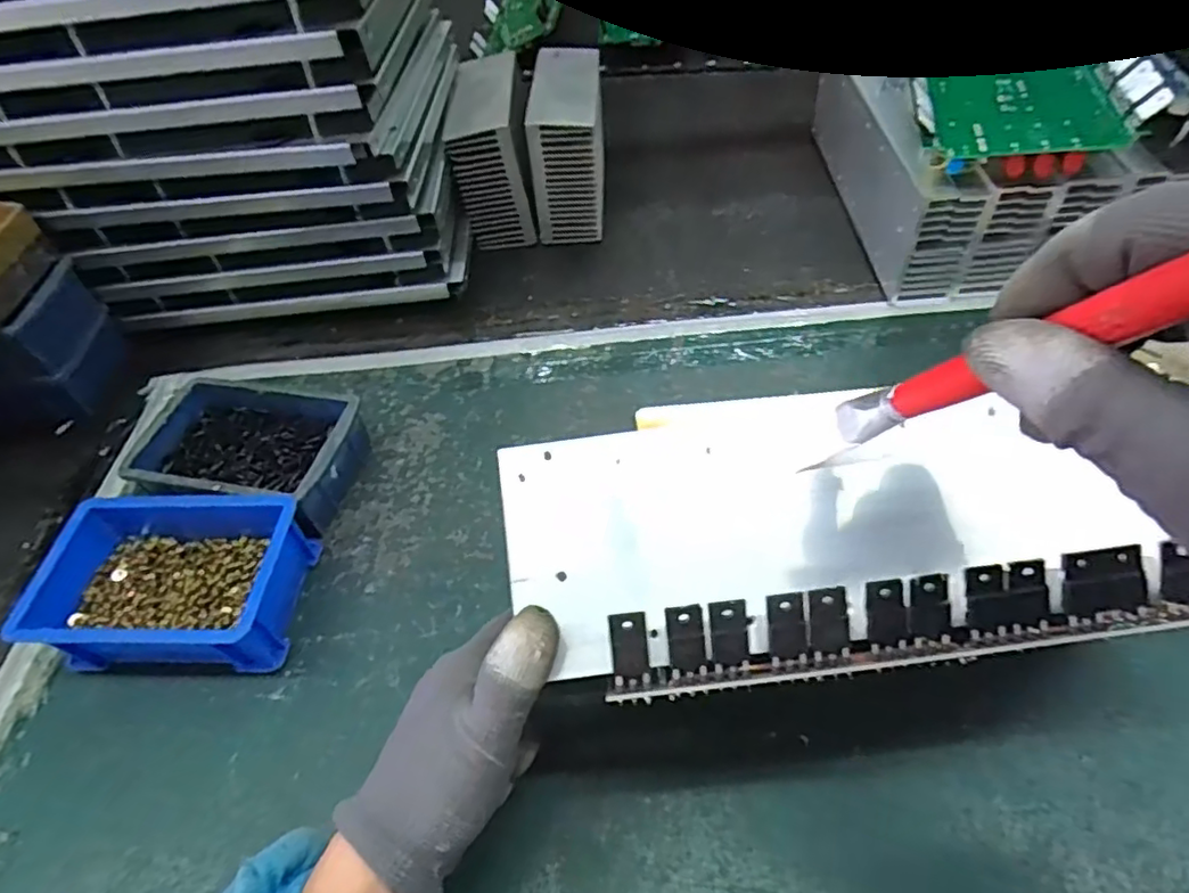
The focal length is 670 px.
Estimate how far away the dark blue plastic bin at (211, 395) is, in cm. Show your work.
Edges: (155, 420), (357, 474)
Actual size ≈ 14.8 cm
Apparent size = √((357 − 155)² + (474 − 420)²) = 209 px
Depth = focal length × actual size ÷ apparent size = 670 × 14.8 ÷ 209 = 47.4 cm
